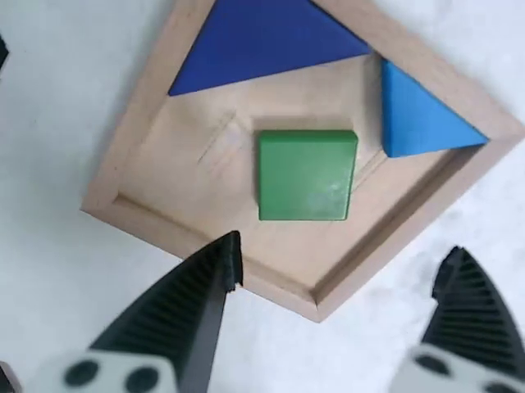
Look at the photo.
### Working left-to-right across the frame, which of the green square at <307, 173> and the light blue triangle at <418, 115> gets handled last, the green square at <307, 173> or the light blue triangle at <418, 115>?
the light blue triangle

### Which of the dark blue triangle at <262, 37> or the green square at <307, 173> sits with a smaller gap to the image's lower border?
the green square

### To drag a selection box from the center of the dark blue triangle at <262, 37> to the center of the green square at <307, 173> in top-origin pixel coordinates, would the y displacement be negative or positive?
positive

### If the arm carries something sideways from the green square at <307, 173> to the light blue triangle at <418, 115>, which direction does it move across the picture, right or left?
right

